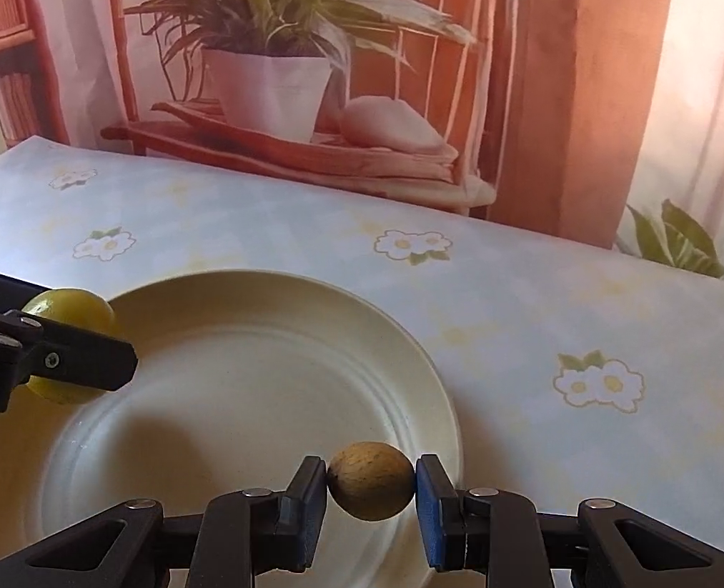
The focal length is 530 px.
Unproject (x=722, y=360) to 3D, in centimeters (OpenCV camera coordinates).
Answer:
(19.1, 3.1, 23.5)

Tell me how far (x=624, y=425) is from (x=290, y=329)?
0.15 metres

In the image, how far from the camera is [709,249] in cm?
38.4

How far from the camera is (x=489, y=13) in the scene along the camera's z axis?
0.34 meters

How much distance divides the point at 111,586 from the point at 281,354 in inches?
6.93

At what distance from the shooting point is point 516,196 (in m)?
0.44

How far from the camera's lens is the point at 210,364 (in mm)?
232

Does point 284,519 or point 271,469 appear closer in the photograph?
point 284,519

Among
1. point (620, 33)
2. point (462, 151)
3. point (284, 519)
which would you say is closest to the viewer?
point (284, 519)

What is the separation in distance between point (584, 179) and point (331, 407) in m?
0.31

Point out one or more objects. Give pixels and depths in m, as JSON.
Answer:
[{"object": "small brown fruit", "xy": [370, 479], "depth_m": 0.128}]

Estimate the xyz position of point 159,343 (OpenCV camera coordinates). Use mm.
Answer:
(-96, 22, 240)

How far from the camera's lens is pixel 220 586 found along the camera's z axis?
0.06 m

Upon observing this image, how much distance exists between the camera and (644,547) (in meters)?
0.07

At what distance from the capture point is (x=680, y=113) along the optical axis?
0.33 metres

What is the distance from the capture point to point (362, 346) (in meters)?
0.22

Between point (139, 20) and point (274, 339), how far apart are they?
42.0cm

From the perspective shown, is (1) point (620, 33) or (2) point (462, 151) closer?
(1) point (620, 33)
